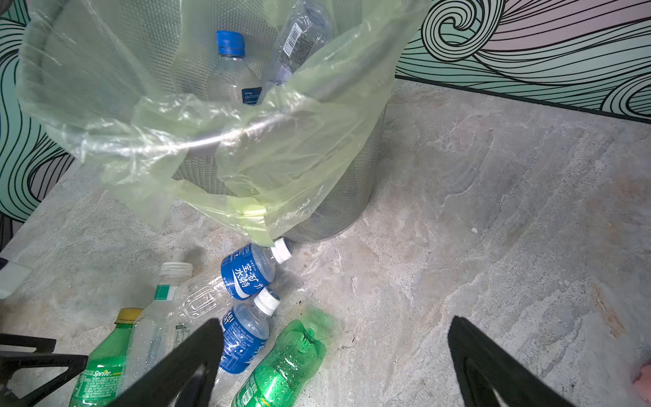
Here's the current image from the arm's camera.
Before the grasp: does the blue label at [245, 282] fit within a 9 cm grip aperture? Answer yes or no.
yes
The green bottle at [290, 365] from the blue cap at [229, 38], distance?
roughly 35.5 cm
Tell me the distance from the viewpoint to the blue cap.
roughly 25.9 cm
